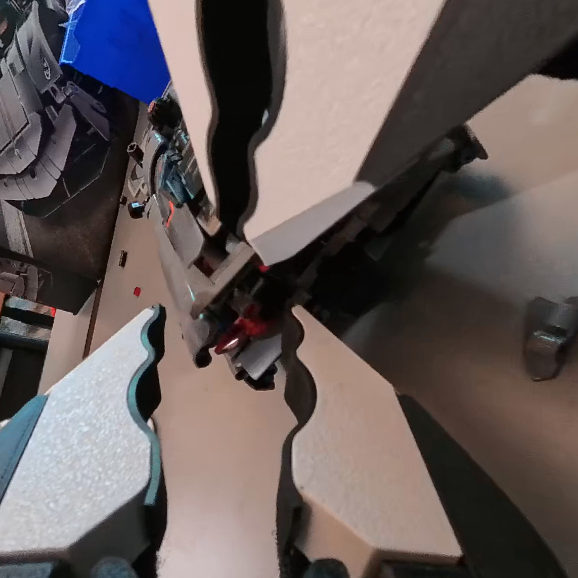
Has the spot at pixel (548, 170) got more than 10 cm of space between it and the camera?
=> yes
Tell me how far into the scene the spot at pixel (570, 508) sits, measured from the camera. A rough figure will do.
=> approx. 11 cm
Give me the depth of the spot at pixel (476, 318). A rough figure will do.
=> approx. 15 cm
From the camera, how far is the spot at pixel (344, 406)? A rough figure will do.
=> approx. 9 cm
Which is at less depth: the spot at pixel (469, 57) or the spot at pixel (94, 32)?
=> the spot at pixel (469, 57)
